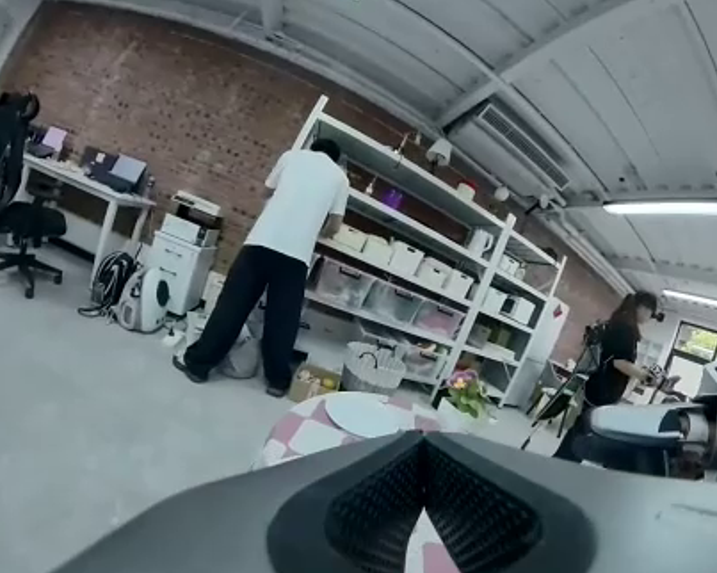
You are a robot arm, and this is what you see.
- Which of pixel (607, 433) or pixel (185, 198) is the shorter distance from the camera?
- pixel (607, 433)
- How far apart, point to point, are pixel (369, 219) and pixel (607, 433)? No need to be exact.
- around 2.6m
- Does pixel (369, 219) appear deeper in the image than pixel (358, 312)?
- yes
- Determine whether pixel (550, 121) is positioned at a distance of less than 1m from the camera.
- no
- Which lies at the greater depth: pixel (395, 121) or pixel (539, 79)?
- pixel (395, 121)
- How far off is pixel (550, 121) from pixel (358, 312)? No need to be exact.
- around 2.4m
